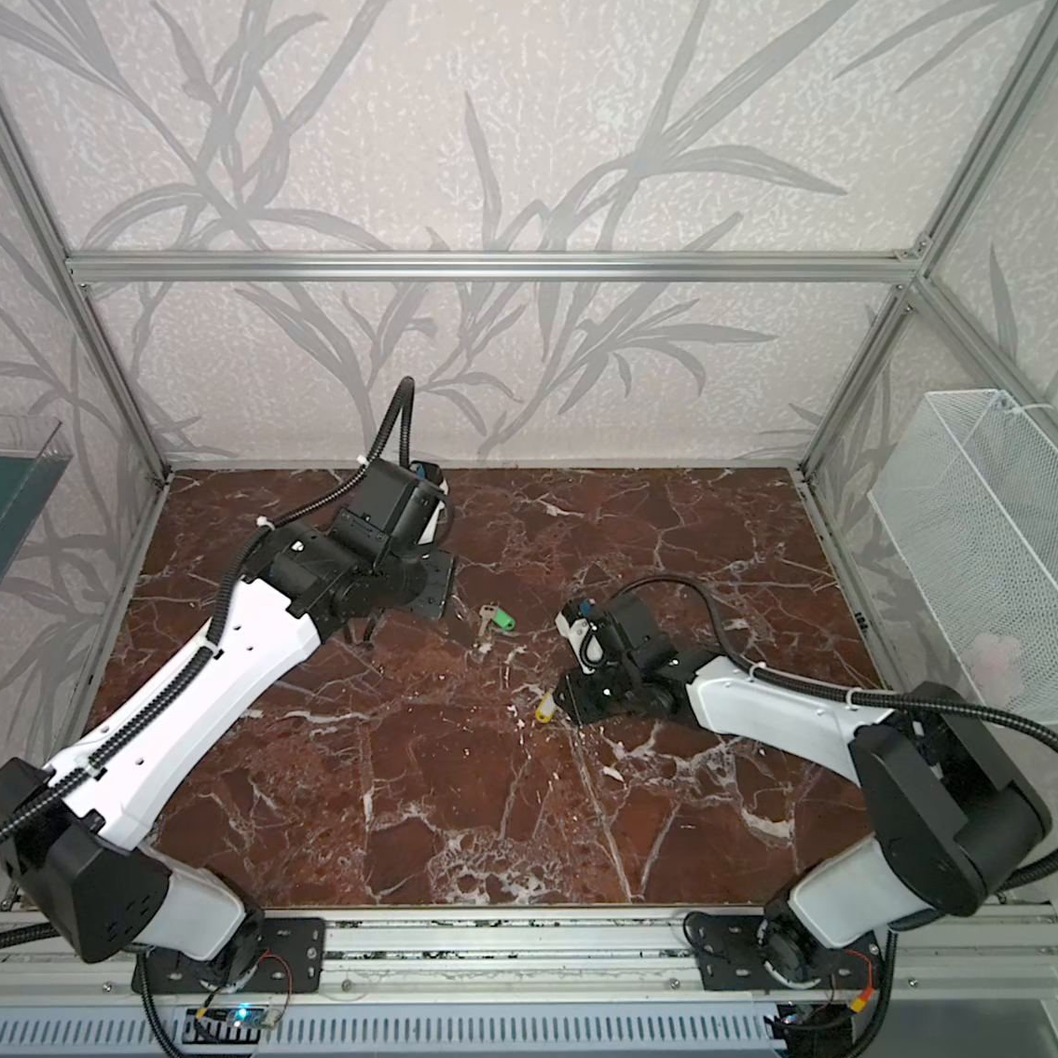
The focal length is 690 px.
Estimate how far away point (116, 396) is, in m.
1.105
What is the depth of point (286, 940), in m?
0.767
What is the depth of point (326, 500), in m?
0.562
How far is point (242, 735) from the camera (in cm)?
92.3
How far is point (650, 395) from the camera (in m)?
1.177
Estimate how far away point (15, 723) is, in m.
0.888
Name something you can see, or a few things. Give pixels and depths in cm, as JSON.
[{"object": "aluminium mounting rail", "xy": [276, 950], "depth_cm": 76.0}]
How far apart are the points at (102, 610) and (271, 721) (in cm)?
37.9
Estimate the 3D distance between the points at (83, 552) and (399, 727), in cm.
56.4
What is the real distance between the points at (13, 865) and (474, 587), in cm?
71.5
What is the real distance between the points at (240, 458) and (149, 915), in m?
0.915
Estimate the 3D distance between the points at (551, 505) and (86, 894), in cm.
91.1
